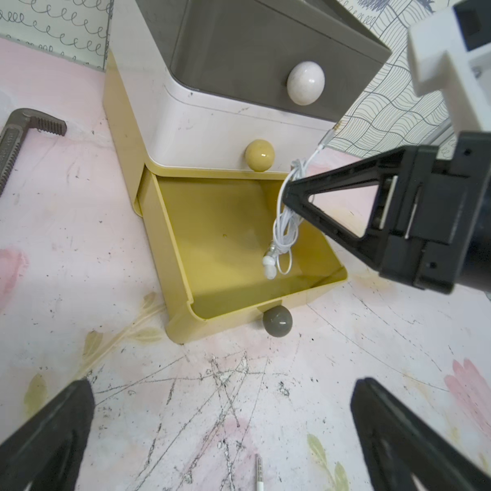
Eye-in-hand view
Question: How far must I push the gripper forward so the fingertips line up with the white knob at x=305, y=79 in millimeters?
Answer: About 176 millimeters.

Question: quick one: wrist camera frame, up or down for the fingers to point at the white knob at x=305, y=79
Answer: Nudge it up.

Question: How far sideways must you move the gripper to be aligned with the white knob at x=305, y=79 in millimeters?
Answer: Roughly 63 millimeters to the right for the white knob at x=305, y=79.

